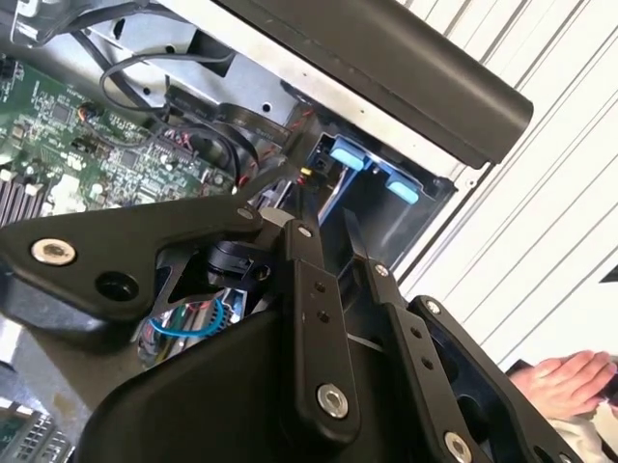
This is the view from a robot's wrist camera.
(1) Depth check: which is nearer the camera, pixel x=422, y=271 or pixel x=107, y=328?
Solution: Pixel x=107, y=328
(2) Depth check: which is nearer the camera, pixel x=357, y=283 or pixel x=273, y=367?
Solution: Pixel x=273, y=367
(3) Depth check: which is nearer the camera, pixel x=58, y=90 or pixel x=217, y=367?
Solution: Pixel x=217, y=367
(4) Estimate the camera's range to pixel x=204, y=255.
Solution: 10.5 cm
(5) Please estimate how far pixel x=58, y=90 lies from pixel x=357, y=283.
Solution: 29.6 cm
